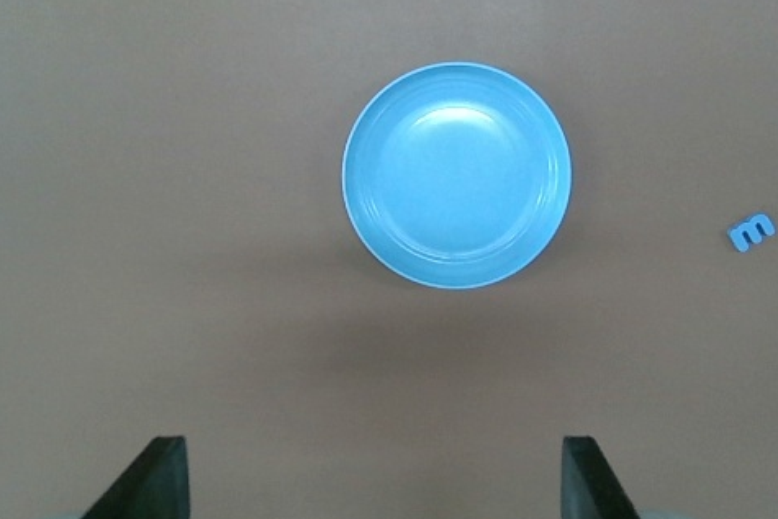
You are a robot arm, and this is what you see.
Q1. how do i move the hand so it points straight at the blue plate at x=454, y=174, left/right and up/down
Use mm. No need to be exact.
A1. Right: 43 mm; up: 59 mm.

Q2. Along the approach axis only, how far from the fingertips to the blue plate? Use mm. No need to be exact.
A2. ~407 mm.

